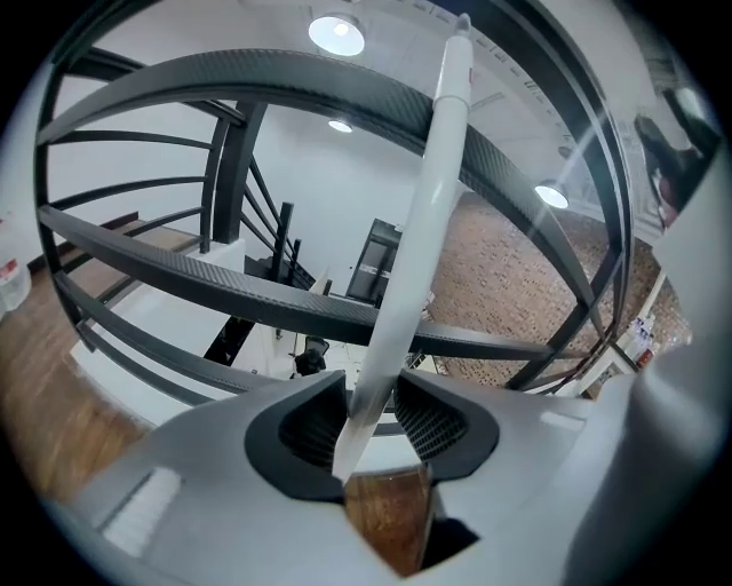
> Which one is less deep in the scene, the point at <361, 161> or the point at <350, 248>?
the point at <361, 161>
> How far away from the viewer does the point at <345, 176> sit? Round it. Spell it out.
four hundred fifty centimetres
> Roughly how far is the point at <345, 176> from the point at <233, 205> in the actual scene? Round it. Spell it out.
four hundred forty-eight centimetres
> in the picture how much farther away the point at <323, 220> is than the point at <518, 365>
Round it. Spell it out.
two hundred fifty-seven centimetres
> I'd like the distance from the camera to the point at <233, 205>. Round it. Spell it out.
ninety-five centimetres
